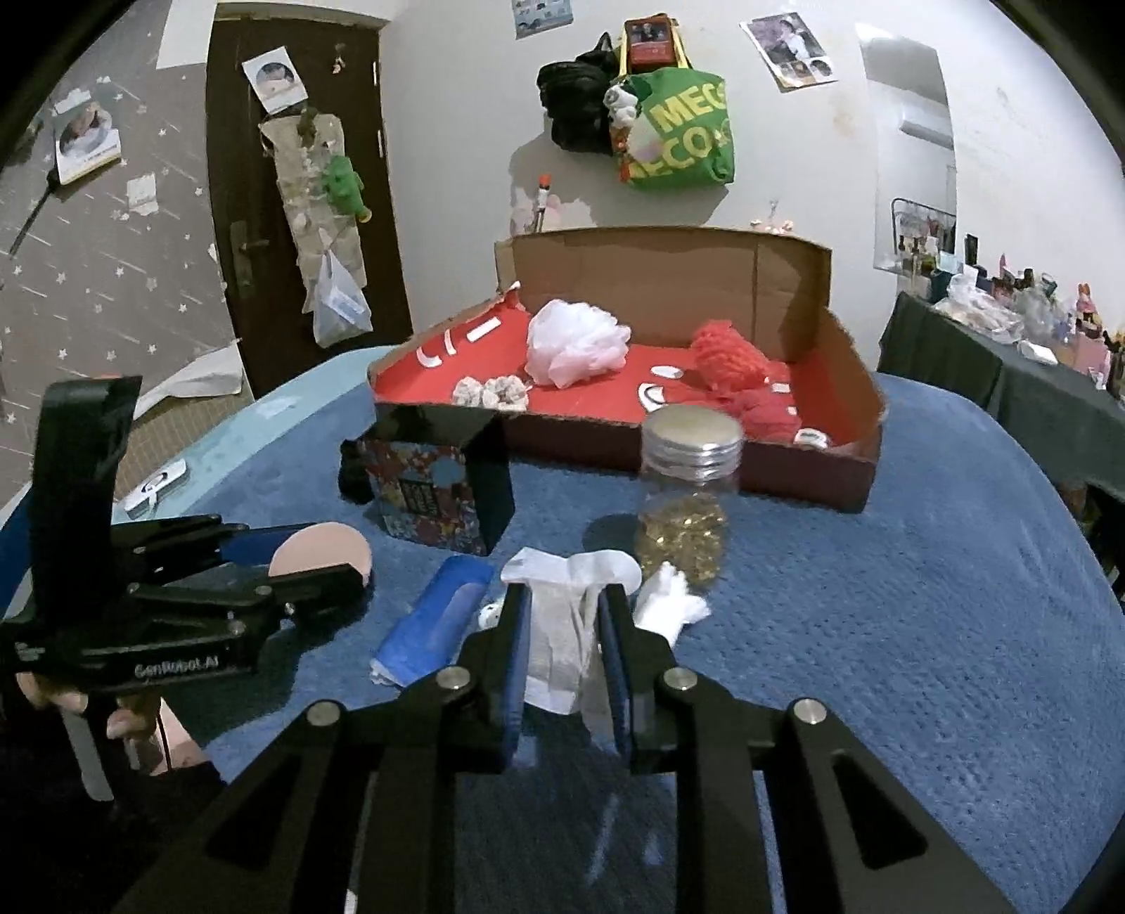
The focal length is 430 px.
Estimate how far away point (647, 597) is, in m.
0.160
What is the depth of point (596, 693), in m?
0.104
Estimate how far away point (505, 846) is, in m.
0.102
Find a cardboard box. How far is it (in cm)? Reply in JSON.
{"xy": [666, 280], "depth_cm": 41.6}
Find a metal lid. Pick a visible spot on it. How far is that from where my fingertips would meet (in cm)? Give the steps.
Where the fingertips would meet: pixel (567, 607), depth ≈ 12.9 cm
Metal lid: pixel (685, 442), depth ≈ 15.0 cm
Ahead = object depth − fingertip depth = 15.0 − 12.9 = 2.1 cm
Right of the fingertips ≈ 4.3 cm
Down from the fingertips ≈ -5.3 cm
Distance = √(ahead² + right² + down²) = √(2.1² + 4.3² + (-5.3)²) = 7.1 cm
